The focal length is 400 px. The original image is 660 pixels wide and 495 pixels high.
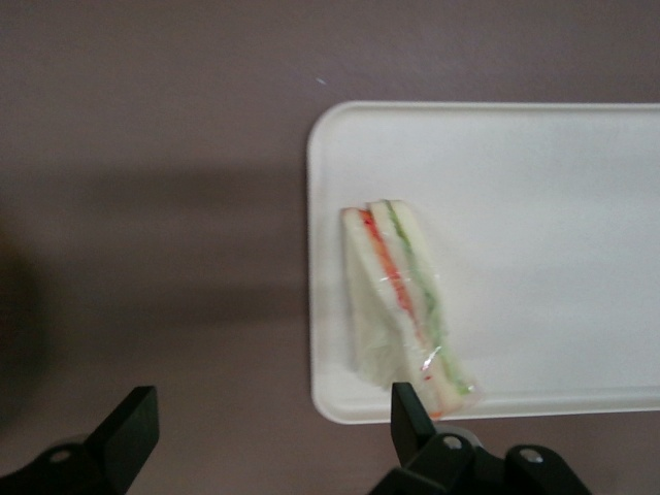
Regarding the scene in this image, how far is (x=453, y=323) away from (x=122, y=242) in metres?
0.275

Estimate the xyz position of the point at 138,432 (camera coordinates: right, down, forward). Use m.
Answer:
(-0.063, 0.058, 0.128)

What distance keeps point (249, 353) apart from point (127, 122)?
202 mm

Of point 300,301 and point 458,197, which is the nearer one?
point 458,197

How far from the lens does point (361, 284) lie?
307 mm

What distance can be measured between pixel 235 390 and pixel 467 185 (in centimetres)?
26.0

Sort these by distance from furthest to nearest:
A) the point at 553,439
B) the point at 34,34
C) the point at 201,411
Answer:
the point at 553,439
the point at 201,411
the point at 34,34

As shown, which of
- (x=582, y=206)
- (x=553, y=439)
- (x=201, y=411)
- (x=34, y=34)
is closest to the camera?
(x=34, y=34)

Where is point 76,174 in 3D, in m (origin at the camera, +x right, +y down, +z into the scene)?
(-0.186, -0.057, 0.289)

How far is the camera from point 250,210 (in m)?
0.304

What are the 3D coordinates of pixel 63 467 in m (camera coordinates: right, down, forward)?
(-0.065, 0.052, 0.096)

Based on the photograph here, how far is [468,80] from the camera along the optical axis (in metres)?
0.285

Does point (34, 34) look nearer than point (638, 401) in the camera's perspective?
Yes

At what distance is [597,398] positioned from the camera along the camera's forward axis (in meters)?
0.374

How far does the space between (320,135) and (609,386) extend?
0.349m

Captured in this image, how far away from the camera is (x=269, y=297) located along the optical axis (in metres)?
0.327

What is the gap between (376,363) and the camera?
0.342 m

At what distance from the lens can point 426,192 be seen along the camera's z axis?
30.6cm

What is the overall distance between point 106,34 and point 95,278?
177 mm

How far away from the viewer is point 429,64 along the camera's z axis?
28.0 cm

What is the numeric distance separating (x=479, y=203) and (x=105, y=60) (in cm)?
28.6

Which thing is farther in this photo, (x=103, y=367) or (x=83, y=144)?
(x=103, y=367)

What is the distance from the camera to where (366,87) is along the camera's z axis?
283mm
